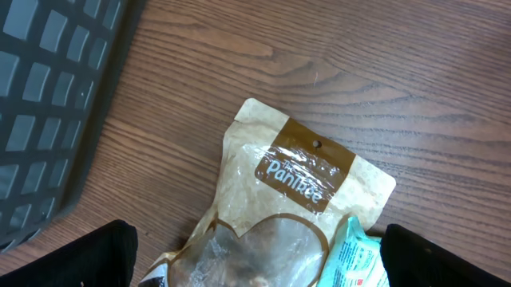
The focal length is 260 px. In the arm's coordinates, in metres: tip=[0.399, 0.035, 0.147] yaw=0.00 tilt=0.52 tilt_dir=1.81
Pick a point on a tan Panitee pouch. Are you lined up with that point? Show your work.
Tan Panitee pouch: pixel (297, 183)
Going straight down, the gripper lands at: (275, 190)
Gap right in the picture ≈ 0.019 m
Gap up in the picture ≈ 0.005 m
Picture right, in the arm's axes = (cos(yaw), sin(yaw)) = (cos(0.00), sin(0.00)) = (1.000, 0.000)
Picture up, in the arm's axes = (-sin(yaw), cos(yaw)) = (0.000, 1.000)
Move = gap right * picture right + gap up * picture up = 0.019 * (1.000, 0.000) + 0.005 * (0.000, 1.000) = (0.019, 0.005) m
Goal = tip + move = (0.399, 0.035) + (0.019, 0.005) = (0.418, 0.040) m
Length of the move = sqrt(0.019^2 + 0.005^2) = 0.01965 m
Lined up (within 0.02 m)? 0.01965 < 0.02, so yes
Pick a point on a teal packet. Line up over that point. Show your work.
Teal packet: pixel (354, 268)
Going straight down, the gripper lands at: (275, 190)
Gap right in the picture ≈ 0.064 m
Gap up in the picture ≈ -0.060 m
Picture right, in the arm's axes = (cos(yaw), sin(yaw)) = (cos(0.00), sin(0.00)) = (1.000, 0.000)
Picture up, in the arm's axes = (-sin(yaw), cos(yaw)) = (0.000, 1.000)
Move = gap right * picture right + gap up * picture up = 0.064 * (1.000, 0.000) + (-0.060) * (0.000, 1.000) = (0.064, -0.060) m
Goal = tip + move = (0.399, 0.035) + (0.064, -0.060) = (0.463, -0.025) m
Length of the move = sqrt(0.064^2 + (-0.060)^2) = 0.088 m
Lined up already (within 0.02 m)? 0.088 >= 0.02, so no
